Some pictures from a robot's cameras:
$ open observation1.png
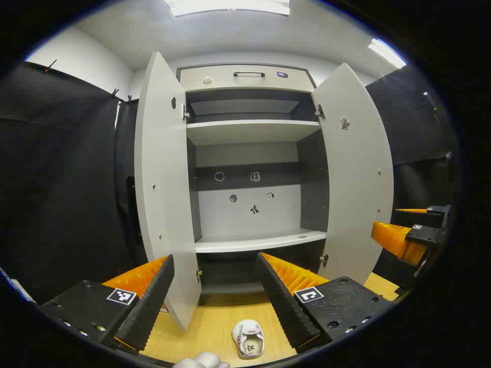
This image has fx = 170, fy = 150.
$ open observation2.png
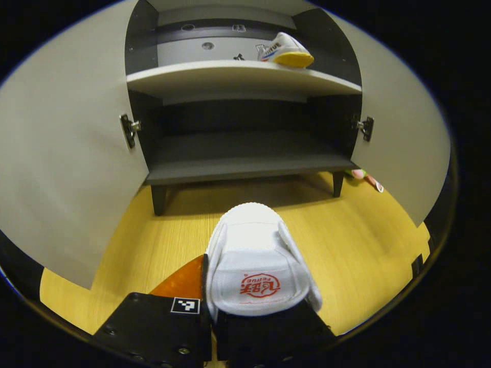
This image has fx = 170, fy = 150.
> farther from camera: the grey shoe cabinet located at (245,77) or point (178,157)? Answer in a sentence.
The farther one is point (178,157).
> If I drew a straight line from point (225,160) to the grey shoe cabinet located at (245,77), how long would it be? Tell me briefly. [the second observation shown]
approx 18.3 cm
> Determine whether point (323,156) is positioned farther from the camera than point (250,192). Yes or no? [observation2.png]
no
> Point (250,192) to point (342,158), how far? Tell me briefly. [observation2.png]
Best guess: 24.2 cm.
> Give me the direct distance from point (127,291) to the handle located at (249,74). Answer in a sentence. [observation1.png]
I'd say 65.7 cm.
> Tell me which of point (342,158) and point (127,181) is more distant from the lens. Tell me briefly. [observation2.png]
Point (342,158).
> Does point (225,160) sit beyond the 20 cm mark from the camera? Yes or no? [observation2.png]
yes
